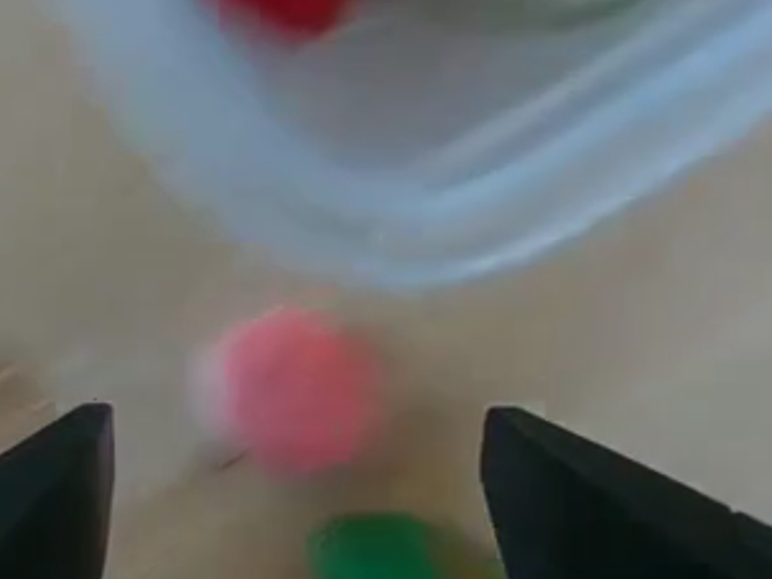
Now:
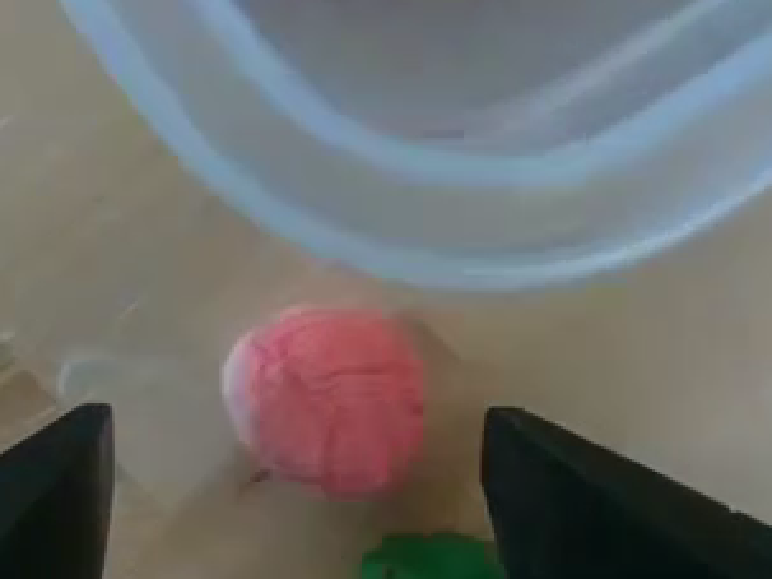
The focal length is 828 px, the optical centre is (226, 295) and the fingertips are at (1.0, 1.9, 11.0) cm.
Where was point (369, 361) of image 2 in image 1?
[326, 359]
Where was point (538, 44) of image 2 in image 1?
[467, 102]
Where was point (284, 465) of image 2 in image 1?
[252, 451]
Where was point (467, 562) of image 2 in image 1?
[412, 538]
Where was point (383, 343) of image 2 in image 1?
[338, 343]
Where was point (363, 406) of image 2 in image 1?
[320, 400]
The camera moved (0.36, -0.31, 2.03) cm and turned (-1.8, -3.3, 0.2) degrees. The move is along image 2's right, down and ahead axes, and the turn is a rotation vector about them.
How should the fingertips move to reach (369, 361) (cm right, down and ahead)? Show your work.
Same point in image 1: (326, 359)
Lens distortion: small
With the camera's turn undone = (326, 359) rotated by (1.8, 3.3, -0.2) degrees = (375, 333)
Parallax in y = 333 - 361 = -28 px
Pixels from centre = 333 - 295 = 38 px
Depth = (focal length * move down - pixels from centre * move ahead) / parallax = (828 * (-0.31) - 38 * 2.03) / (-28) = (-256.68 - 77.14) / (-28) = -333.82 / (-28) = 11.9 cm
Right of the camera = (x - centre x) * depth / focal length = (369 - 226) * 11.9 / 828 = 2.1 cm
Down from the camera = (y - centre y) * depth / focal length = (361 - 295) * 11.9 / 828 = 0.9 cm
Offset = (right, down, depth) - fingertips = (2.1, 0.9, 11.9) - (1.0, 1.9, 11.0) = (1.1, -1.0, 0.9) cm
Between the fingers? maybe
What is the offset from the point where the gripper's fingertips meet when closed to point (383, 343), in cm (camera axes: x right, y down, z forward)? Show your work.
Same point in image 1: (338, 343)
Lens distortion: small
With the camera's turn undone = (338, 343) rotated by (1.8, 3.3, -0.2) degrees = (387, 317)
Parallax in y = 317 - 343 = -26 px
Pixels from centre = 317 - 295 = 22 px
Depth = (focal length * move down - pixels from centre * move ahead) / parallax = (828 * (-0.31) - 22 * 2.03) / (-26) = (-256.68 - 44.66) / (-26) = -301.34 / (-26) = 11.6 cm
Right of the camera = (x - centre x) * depth / focal length = (383 - 226) * 11.6 / 828 = 2.2 cm
Down from the camera = (y - centre y) * depth / focal length = (343 - 295) * 11.6 / 828 = 0.7 cm
Offset = (right, down, depth) - fingertips = (2.2, 0.7, 11.6) - (1.0, 1.9, 11.0) = (1.2, -1.2, 0.6) cm
Between the fingers? maybe
